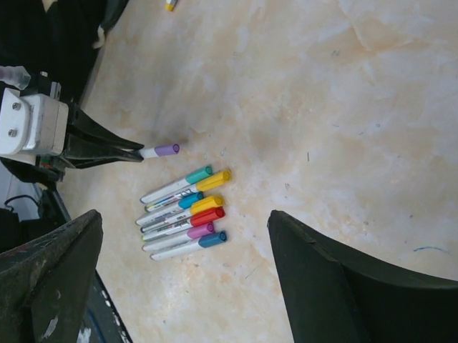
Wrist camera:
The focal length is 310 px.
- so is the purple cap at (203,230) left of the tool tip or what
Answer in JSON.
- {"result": false}
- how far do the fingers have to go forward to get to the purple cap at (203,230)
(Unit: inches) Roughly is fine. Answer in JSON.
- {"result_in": 3}
